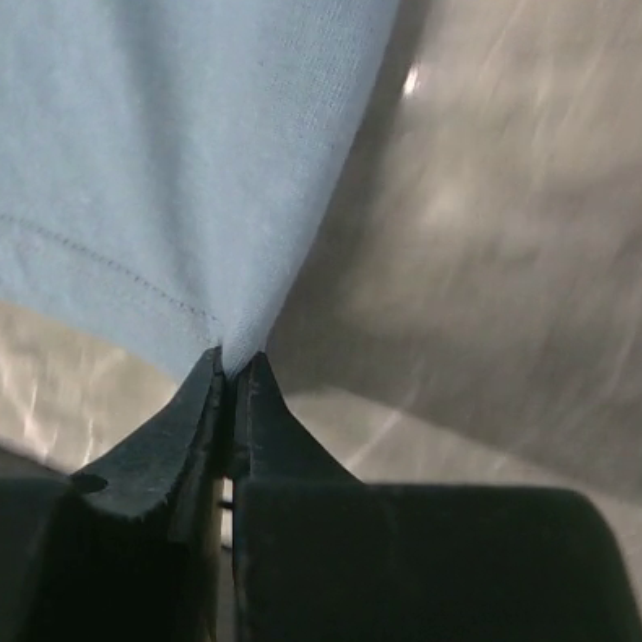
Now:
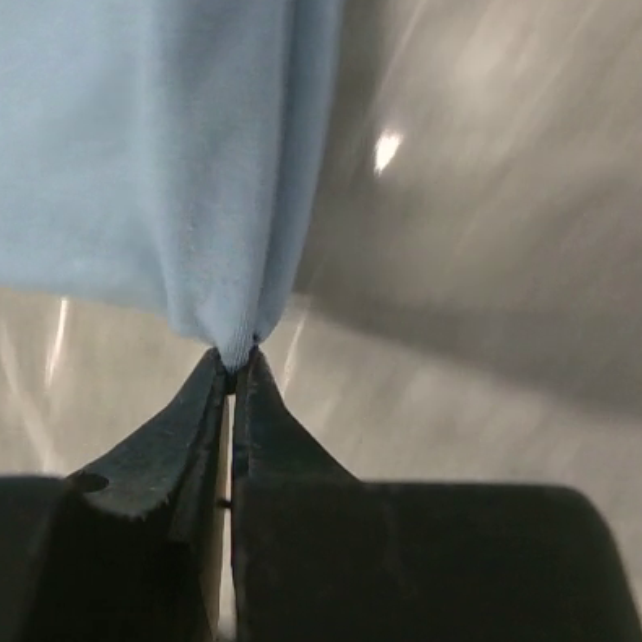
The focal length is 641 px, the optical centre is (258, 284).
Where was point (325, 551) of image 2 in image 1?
on the gripper
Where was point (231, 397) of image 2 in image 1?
on the gripper
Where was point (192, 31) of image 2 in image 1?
out of view
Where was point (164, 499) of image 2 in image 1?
on the gripper
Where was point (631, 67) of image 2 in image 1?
out of view
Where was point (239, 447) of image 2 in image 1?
on the gripper
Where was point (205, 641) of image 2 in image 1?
on the gripper
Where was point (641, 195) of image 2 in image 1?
out of view
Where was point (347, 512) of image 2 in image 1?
on the gripper
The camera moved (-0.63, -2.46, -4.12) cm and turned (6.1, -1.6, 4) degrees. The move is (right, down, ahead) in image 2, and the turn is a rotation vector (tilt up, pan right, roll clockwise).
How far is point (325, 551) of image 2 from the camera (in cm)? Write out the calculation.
In image 1: it moves with the camera, so can't triangulate
Depth ≈ 3.1 cm
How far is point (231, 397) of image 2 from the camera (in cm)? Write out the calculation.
In image 1: it moves with the camera, so can't triangulate
Depth ≈ 11.3 cm
